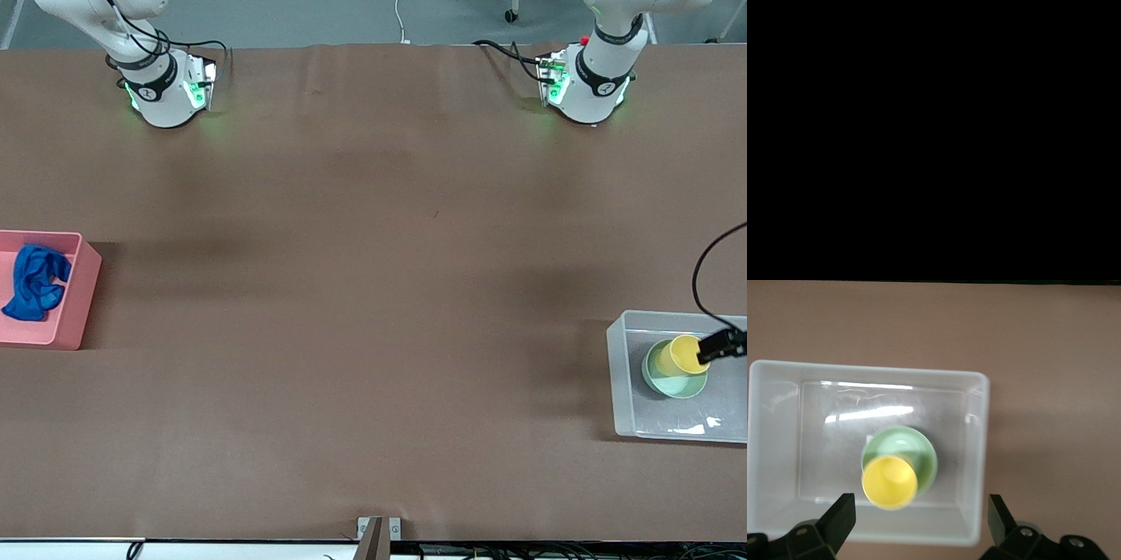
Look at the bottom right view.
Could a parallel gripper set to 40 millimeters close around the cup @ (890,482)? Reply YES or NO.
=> NO
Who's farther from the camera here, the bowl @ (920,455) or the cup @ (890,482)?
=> the bowl
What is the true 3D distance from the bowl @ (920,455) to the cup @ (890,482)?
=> 91 millimeters
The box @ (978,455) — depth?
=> 320 millimeters
